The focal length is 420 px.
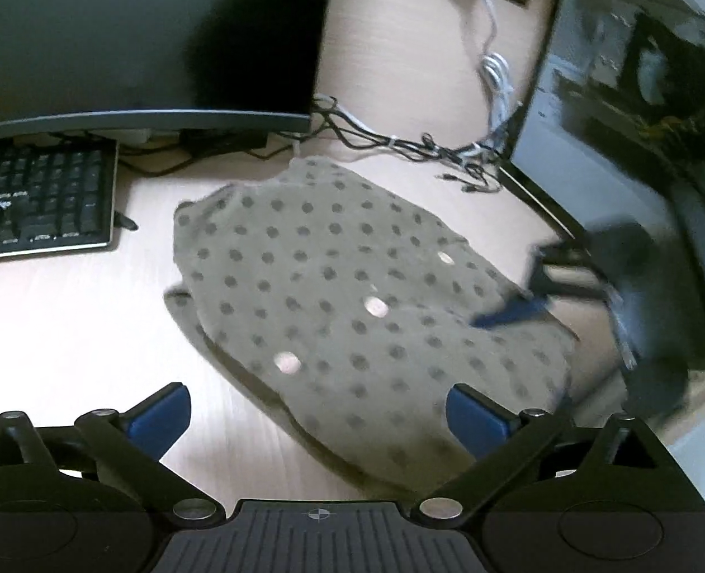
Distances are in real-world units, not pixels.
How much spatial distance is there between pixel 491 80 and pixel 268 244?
53.0cm

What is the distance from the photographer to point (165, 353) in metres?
0.268

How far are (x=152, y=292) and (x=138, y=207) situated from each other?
137 mm

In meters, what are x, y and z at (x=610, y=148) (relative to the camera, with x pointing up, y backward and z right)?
(0.180, -0.458, 0.341)

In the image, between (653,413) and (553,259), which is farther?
(553,259)

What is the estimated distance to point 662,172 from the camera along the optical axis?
38.5 centimetres

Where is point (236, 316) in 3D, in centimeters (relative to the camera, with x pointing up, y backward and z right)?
(-1.9, -26.0, -7.3)

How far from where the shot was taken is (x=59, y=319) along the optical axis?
0.859ft

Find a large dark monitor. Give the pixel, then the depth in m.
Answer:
[93, 18], 0.268 m

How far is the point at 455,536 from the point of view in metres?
0.056

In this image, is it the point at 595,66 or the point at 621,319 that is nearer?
the point at 621,319

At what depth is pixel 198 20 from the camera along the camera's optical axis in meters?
0.304

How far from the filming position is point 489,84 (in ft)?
2.056

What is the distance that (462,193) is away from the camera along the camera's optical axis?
0.590m

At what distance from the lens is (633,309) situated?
196 mm

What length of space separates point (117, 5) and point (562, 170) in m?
0.583

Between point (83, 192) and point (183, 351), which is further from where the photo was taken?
point (83, 192)

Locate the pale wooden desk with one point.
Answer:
(9, 337)

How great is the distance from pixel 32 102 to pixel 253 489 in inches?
15.40
